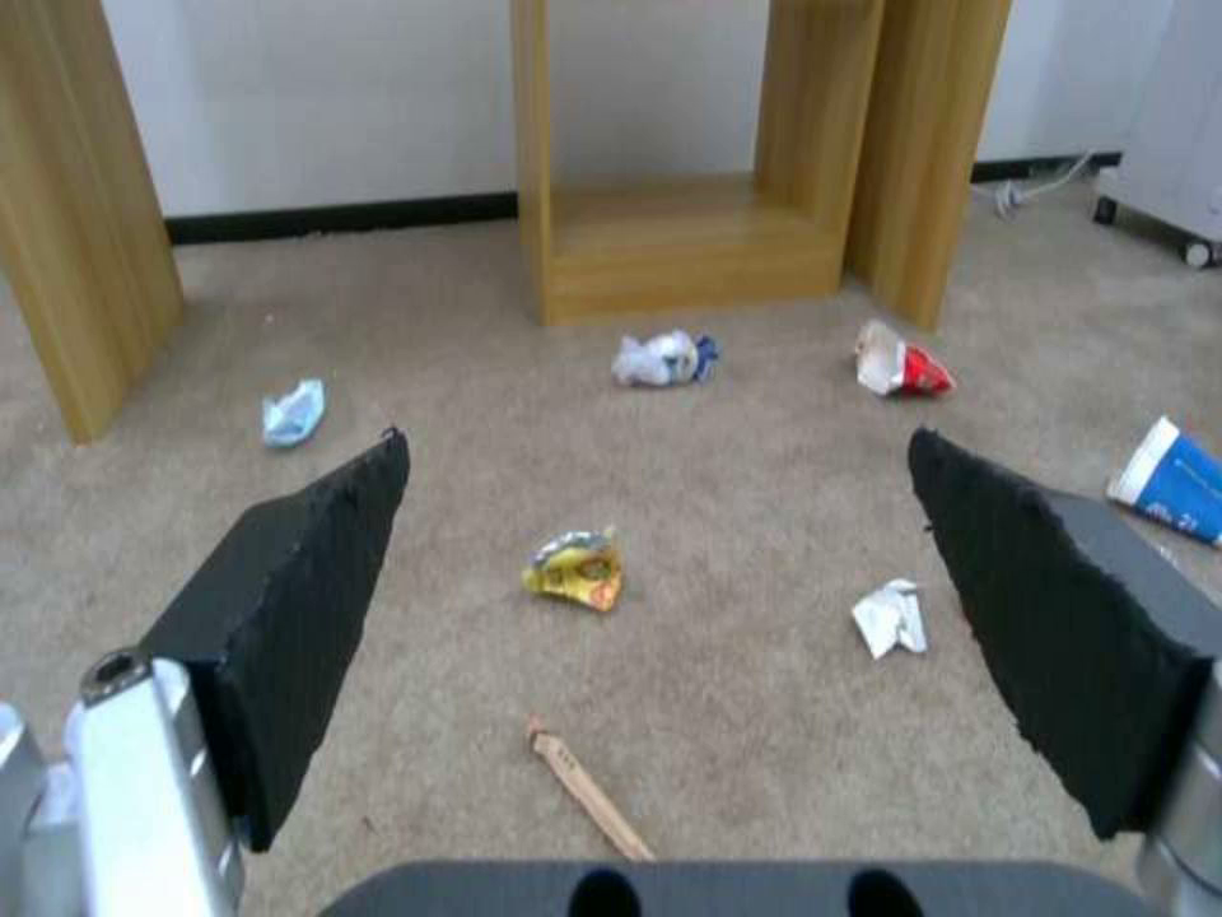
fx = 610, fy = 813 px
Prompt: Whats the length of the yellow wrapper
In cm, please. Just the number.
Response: 10.5

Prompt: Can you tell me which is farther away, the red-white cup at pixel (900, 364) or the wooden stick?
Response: red-white cup

